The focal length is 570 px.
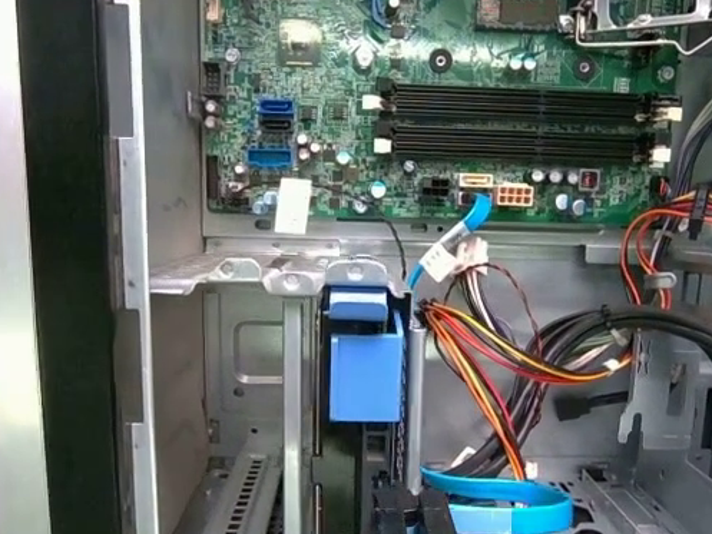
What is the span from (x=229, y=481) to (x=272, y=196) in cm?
14.8

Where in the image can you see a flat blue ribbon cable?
(525, 520)

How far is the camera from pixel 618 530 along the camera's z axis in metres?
0.27

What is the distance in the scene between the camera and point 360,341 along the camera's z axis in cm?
16.6

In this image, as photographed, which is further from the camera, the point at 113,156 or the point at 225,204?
the point at 225,204

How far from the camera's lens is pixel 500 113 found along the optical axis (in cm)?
29.5

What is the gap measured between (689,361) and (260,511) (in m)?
0.22

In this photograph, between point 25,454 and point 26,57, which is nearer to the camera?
point 26,57

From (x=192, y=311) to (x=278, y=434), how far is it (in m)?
0.09

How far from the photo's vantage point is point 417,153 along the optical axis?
296 mm

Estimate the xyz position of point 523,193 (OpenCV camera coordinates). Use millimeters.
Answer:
(87, -38, 294)

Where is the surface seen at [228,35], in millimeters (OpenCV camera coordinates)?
(-65, -118, 296)

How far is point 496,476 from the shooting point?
0.855 ft

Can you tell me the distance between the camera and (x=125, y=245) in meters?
0.15

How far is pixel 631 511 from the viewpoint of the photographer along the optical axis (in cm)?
29.5

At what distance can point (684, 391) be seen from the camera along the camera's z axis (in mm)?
272

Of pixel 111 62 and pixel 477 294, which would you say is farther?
pixel 477 294
